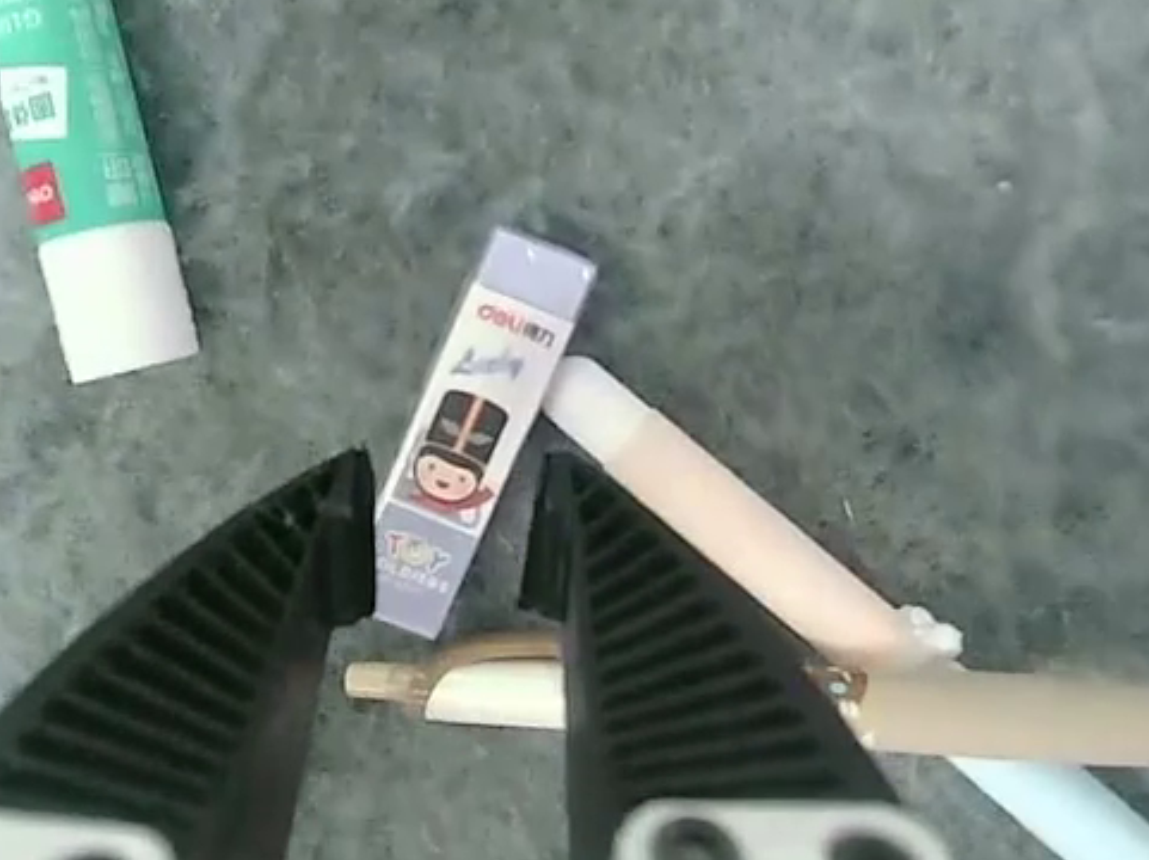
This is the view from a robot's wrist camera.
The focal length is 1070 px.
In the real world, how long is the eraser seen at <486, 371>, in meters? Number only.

0.060

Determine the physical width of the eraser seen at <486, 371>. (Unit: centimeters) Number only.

1.6

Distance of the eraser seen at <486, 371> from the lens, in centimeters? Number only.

15.2

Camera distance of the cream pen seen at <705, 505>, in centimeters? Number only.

15.7

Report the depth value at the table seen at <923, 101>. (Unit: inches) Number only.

6.2

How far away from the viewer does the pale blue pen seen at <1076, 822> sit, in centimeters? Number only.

15.5

